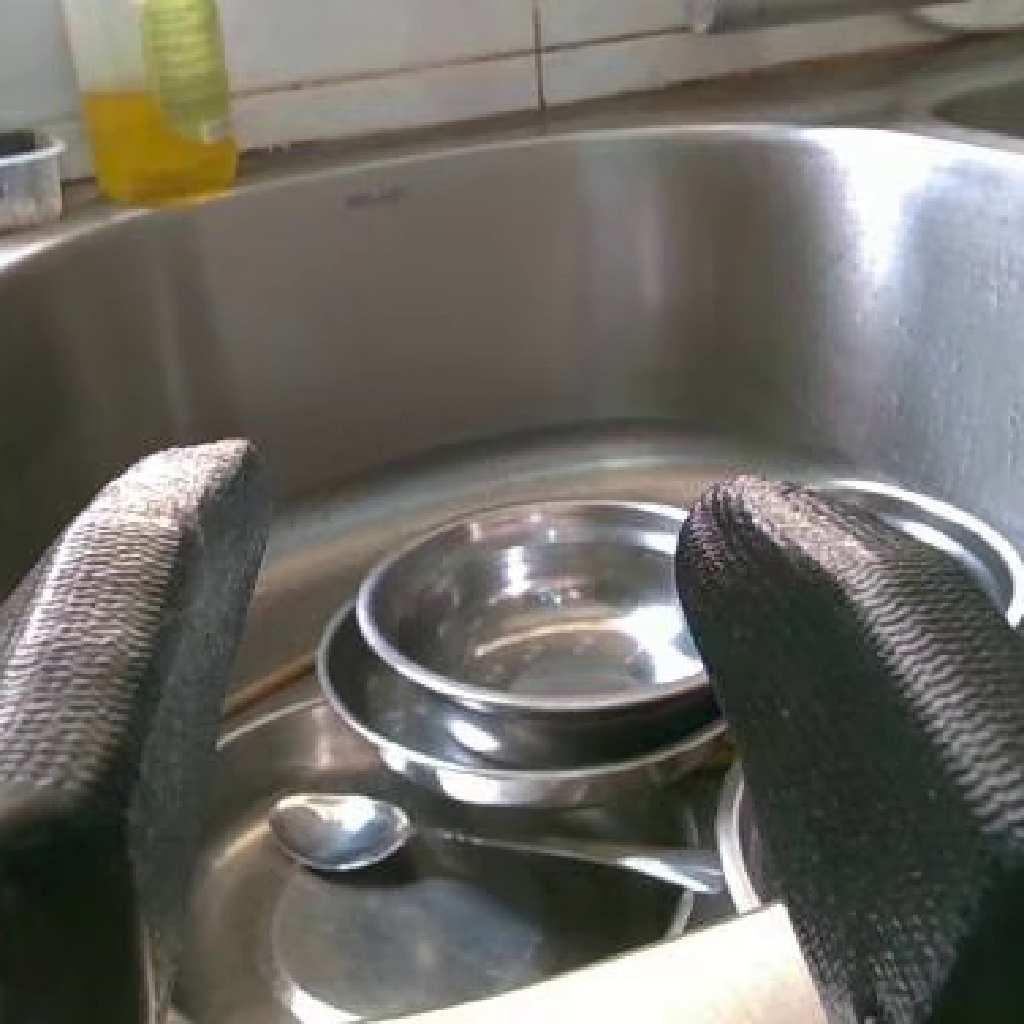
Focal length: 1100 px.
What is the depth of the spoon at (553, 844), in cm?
37.3
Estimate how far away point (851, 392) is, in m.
0.541
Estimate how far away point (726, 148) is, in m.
0.558
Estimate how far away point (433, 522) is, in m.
0.575
